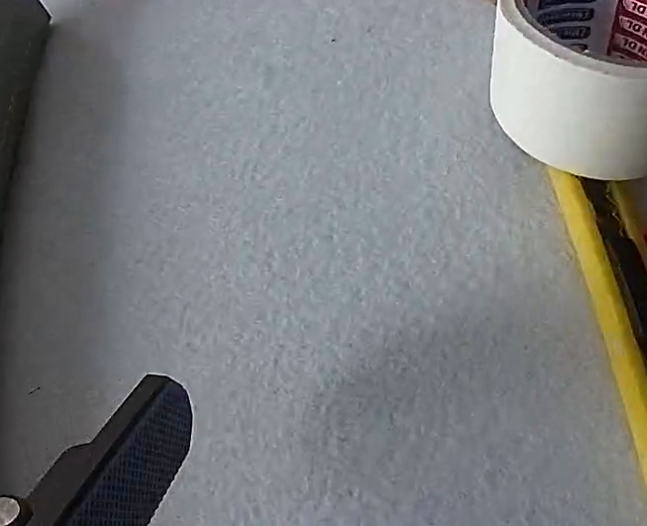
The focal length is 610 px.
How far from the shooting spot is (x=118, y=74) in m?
0.192

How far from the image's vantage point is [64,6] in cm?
22.1

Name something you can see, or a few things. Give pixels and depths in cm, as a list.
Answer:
- white tape roll (604, 62): 10.0 cm

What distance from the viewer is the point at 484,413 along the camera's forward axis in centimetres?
12.0

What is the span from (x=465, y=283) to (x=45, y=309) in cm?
11.5

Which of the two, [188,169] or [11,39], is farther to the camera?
[11,39]

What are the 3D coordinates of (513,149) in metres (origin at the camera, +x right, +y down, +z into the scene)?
(0.046, -0.028, 0.142)

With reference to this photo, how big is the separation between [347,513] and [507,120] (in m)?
0.092

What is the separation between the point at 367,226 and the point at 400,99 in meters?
0.038

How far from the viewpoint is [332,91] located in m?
0.164

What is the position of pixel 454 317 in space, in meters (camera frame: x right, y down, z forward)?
(0.028, 0.012, 0.130)

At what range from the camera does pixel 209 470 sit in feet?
0.431

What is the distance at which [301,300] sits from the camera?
0.141 meters

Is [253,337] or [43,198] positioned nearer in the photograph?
[253,337]

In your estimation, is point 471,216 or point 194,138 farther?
point 194,138

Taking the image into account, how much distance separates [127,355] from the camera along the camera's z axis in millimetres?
148

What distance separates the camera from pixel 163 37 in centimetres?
19.3
